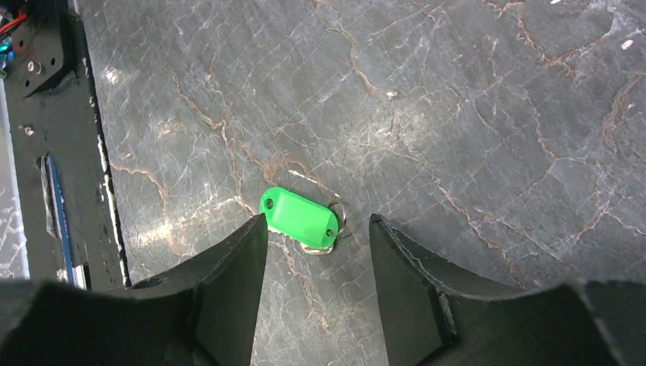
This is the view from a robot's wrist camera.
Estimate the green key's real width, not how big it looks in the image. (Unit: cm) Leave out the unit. 2.1
